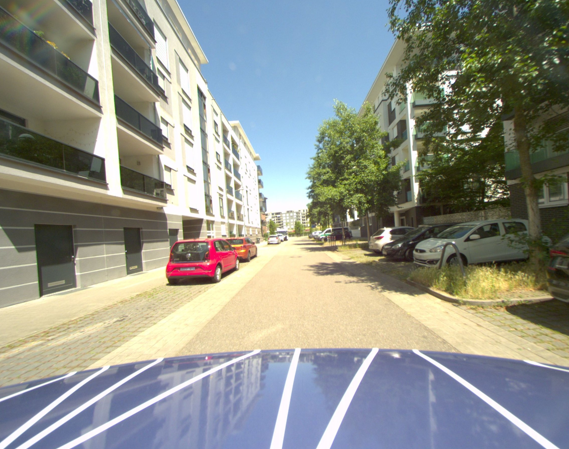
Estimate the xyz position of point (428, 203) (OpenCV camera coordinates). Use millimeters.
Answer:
(12019, -1736, 18331)

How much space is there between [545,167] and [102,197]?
16975 mm

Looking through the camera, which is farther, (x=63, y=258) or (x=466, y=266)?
(x=63, y=258)

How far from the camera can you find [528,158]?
492cm

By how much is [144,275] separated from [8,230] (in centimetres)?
528

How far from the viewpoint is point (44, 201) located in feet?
24.1

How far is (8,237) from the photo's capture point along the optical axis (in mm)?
6376

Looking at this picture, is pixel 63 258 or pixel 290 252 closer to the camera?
pixel 63 258

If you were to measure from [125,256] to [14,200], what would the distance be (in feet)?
14.3

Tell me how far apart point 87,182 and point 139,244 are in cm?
395

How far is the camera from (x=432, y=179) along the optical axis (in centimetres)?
1723

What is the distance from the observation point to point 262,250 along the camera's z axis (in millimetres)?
22270

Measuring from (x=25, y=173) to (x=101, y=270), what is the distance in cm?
399

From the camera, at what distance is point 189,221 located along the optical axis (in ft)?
62.1

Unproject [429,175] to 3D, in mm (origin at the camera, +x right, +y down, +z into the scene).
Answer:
(10758, -3641, 16487)

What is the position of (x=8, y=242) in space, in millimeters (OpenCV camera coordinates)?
(-7084, 479, 6369)

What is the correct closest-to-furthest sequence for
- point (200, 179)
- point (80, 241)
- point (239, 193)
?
point (80, 241) < point (200, 179) < point (239, 193)

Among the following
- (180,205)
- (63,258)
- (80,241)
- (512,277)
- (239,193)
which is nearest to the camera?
(512,277)

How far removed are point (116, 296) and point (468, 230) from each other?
1110 cm

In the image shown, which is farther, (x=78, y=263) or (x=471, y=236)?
(x=78, y=263)

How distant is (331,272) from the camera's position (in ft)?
30.2

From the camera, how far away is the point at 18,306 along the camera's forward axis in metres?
6.40

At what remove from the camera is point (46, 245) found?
7365mm
